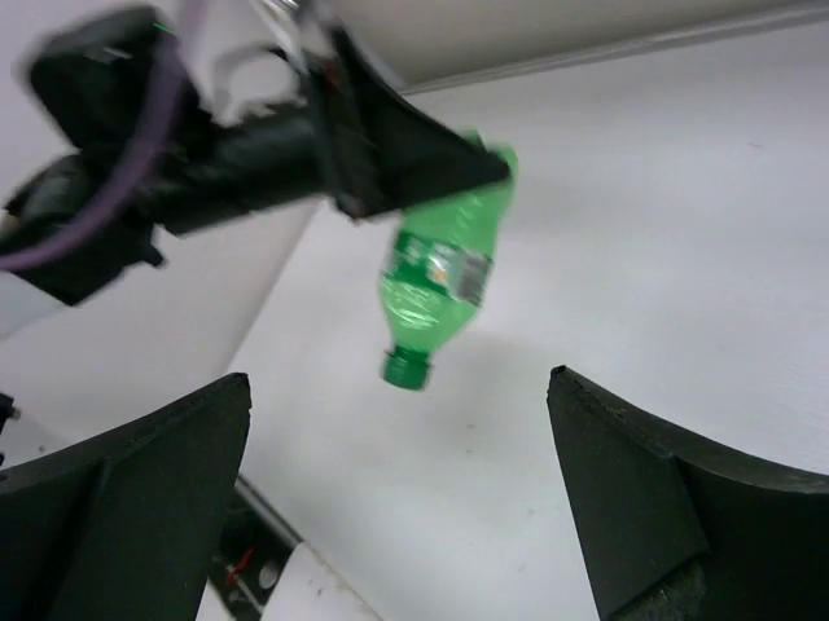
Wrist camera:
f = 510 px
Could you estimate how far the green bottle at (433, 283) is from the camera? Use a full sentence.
From the look of it, the green bottle at (433, 283) is 29.4 cm from the camera.
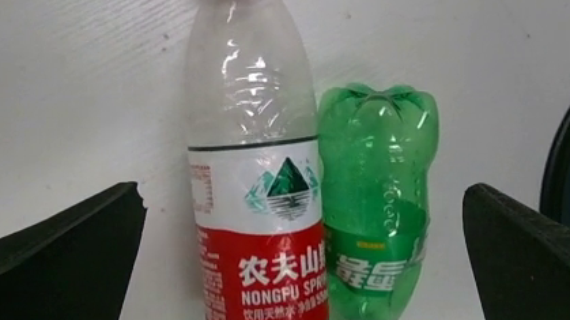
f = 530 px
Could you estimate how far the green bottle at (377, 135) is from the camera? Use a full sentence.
From the look of it, the green bottle at (377, 135) is 25.2 cm from the camera.
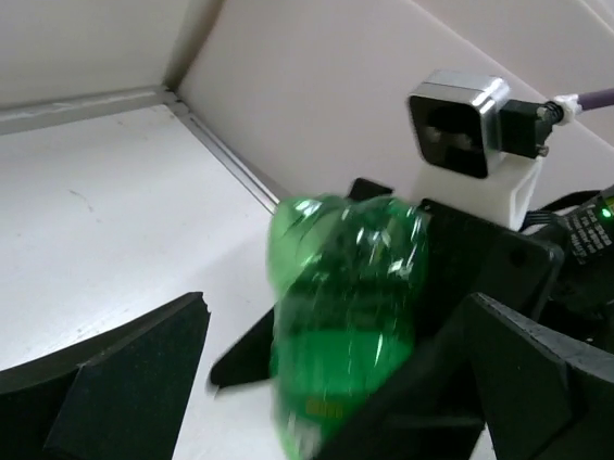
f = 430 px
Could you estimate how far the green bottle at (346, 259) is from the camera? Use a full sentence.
From the look of it, the green bottle at (346, 259) is 16.1 cm from the camera.
